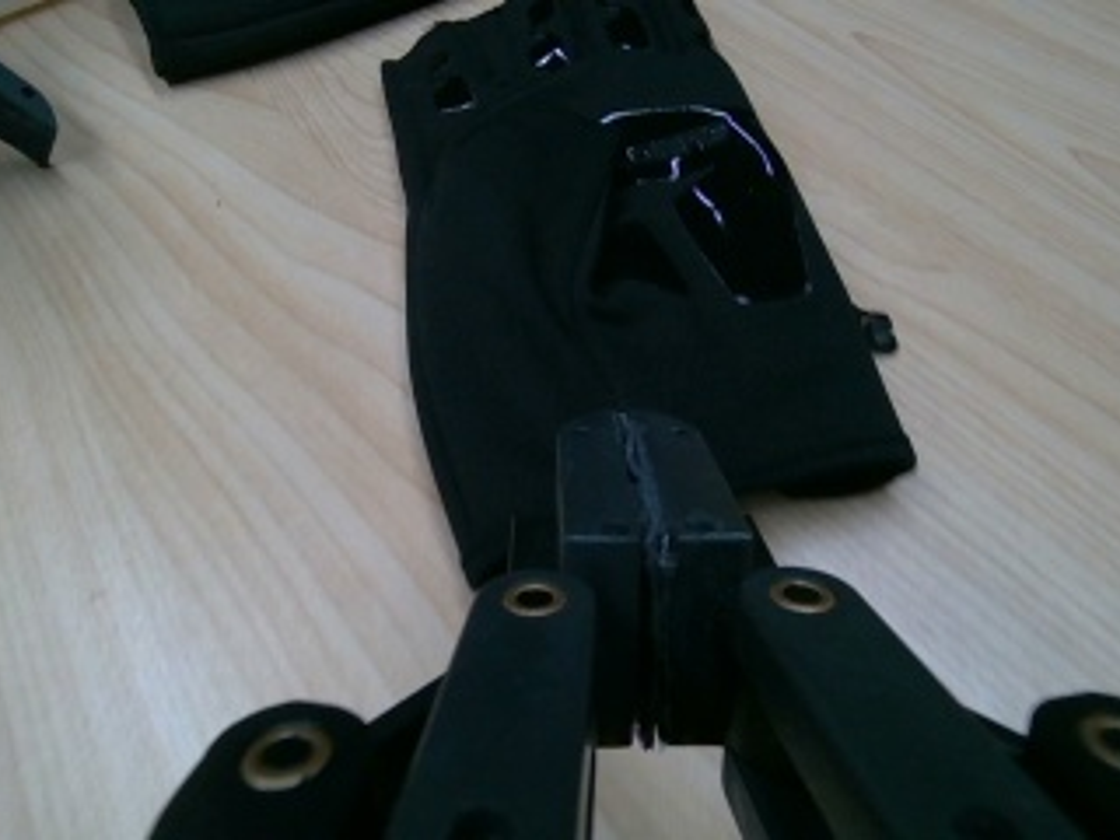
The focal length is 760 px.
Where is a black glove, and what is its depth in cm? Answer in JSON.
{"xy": [624, 281], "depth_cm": 17.6}
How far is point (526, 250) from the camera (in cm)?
18.0
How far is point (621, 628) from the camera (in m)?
0.074
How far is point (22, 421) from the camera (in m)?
0.177
